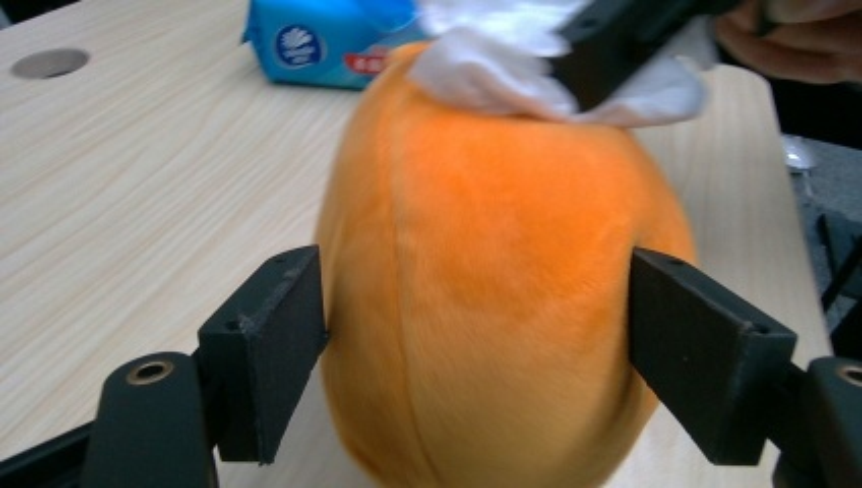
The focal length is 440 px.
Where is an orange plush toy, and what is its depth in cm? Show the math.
Pixel: (488, 214)
Edge pixels: (322, 245), (625, 321)
Size in pixels = sqrt((625 - 322)**2 + (321 - 245)**2) = 312 px
True size ~ 6.5 cm
Depth = focal length * true size / size in pixels = 440 * 6.5 / 312 = 9.2 cm
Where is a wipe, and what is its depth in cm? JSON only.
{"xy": [482, 66], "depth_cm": 9.6}
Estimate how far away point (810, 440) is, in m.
0.061
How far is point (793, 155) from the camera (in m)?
1.304
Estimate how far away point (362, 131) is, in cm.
11.0
